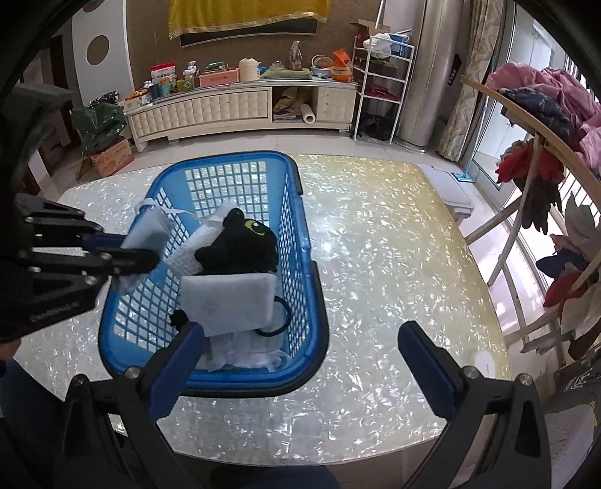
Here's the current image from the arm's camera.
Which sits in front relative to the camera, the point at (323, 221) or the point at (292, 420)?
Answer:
point at (292, 420)
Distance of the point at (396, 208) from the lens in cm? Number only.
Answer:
42.1
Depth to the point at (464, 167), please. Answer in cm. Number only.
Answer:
146.9
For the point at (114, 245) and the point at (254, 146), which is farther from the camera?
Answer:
point at (254, 146)
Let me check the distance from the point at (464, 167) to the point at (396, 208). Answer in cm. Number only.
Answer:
169.9
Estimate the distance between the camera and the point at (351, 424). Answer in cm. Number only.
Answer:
20.7
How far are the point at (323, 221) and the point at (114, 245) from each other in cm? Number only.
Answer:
31.9
